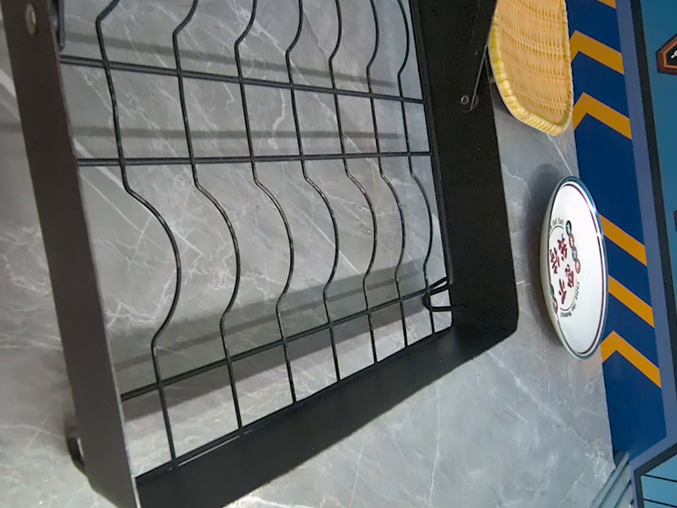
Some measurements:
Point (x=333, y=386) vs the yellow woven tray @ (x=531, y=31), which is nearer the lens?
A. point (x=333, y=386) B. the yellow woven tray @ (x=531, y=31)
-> A.
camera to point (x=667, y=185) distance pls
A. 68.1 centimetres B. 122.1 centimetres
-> A.
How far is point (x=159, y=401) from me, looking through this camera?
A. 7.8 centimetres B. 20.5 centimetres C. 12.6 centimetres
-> B.
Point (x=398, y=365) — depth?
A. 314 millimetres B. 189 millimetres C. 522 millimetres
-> A.
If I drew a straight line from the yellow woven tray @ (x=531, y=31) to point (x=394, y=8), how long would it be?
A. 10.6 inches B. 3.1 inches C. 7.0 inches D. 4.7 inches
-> A.
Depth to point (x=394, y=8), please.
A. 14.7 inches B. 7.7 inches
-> A.
